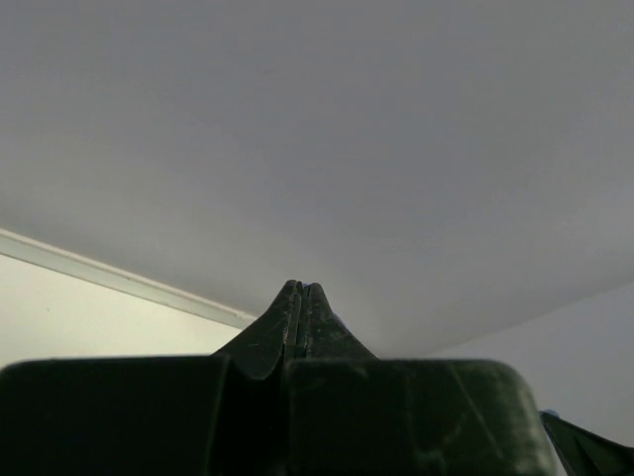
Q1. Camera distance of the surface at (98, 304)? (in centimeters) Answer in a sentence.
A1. The surface at (98, 304) has a depth from the camera of 48.7 centimeters.

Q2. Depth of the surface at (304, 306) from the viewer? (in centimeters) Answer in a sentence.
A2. The surface at (304, 306) lies at roughly 11.2 centimeters from the camera.

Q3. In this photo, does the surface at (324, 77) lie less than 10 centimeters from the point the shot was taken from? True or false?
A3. False.

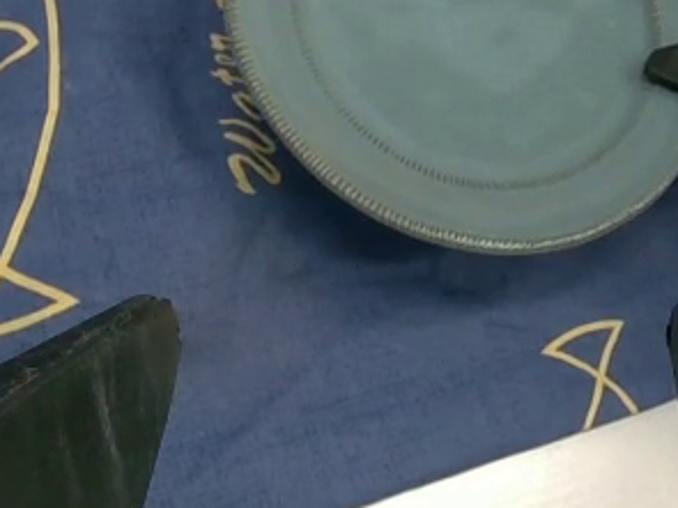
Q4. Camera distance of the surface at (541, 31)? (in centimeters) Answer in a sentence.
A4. The surface at (541, 31) has a depth from the camera of 39.9 centimeters.

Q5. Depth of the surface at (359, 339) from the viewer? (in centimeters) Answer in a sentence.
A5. The surface at (359, 339) lies at roughly 39.1 centimeters from the camera.

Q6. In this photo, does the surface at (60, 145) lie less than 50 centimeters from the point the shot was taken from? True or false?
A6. True.

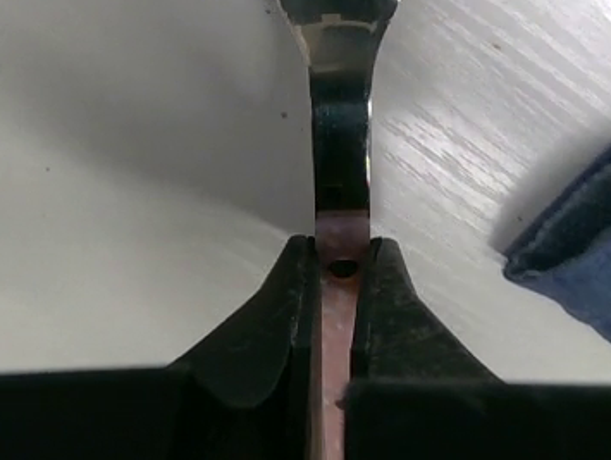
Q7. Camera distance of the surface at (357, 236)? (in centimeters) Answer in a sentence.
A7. The surface at (357, 236) has a depth from the camera of 13.2 centimeters.

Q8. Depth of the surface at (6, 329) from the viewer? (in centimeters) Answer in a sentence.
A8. The surface at (6, 329) lies at roughly 16.7 centimeters from the camera.

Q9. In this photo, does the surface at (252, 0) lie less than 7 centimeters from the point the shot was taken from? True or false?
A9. False.

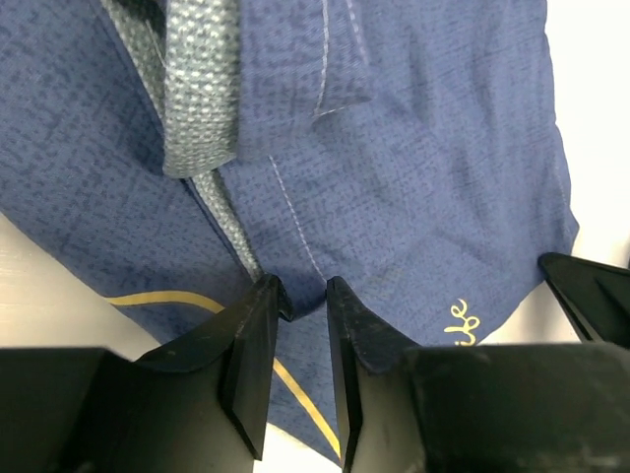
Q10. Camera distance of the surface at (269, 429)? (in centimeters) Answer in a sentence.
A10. The surface at (269, 429) has a depth from the camera of 17.1 centimeters.

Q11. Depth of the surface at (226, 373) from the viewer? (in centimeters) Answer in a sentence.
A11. The surface at (226, 373) lies at roughly 7.5 centimeters from the camera.

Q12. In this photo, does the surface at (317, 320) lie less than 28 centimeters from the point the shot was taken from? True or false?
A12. True.

